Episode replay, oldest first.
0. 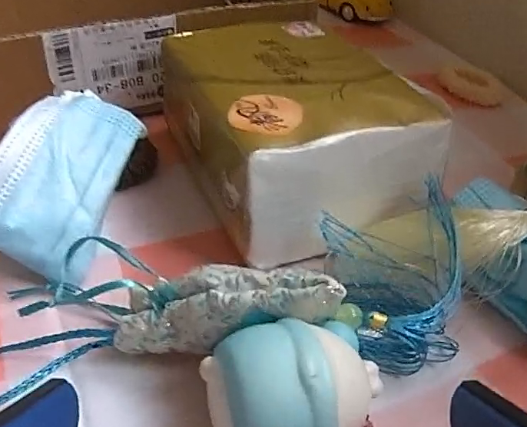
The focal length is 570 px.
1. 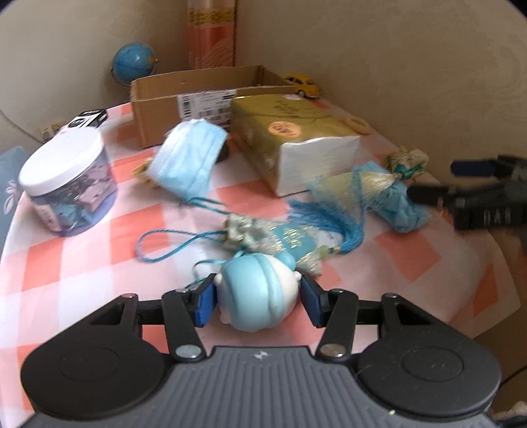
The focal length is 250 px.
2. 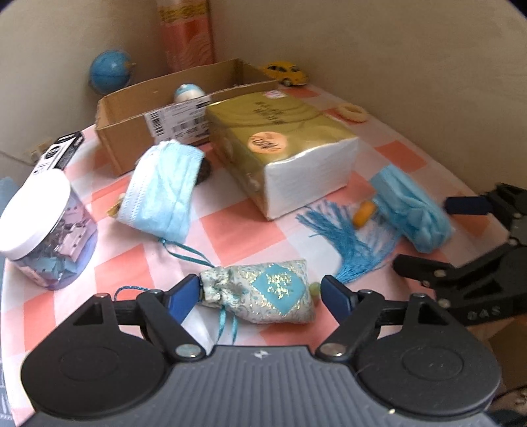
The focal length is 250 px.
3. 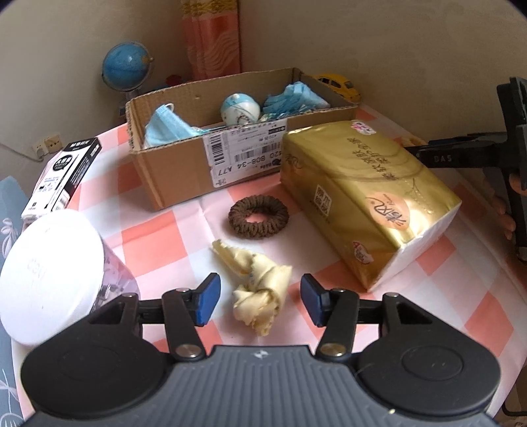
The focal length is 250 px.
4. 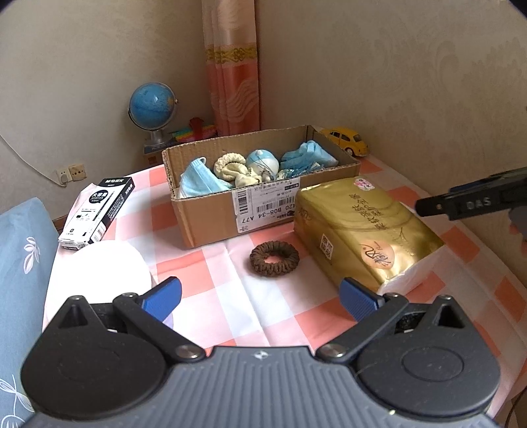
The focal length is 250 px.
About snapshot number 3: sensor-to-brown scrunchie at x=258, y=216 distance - 21.2 cm
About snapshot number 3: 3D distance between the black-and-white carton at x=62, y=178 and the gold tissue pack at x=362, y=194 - 33.3 cm
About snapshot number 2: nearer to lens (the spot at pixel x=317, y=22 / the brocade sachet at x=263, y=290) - the brocade sachet at x=263, y=290
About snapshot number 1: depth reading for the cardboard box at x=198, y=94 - 26.7 cm
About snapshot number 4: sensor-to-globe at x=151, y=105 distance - 84.2 cm
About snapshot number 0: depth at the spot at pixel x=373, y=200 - 24.1 cm
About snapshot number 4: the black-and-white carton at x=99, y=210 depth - 30.1 cm
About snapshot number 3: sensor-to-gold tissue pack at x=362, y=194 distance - 14.6 cm
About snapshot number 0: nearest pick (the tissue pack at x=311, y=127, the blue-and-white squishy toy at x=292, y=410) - the blue-and-white squishy toy
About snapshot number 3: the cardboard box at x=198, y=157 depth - 19.2 cm
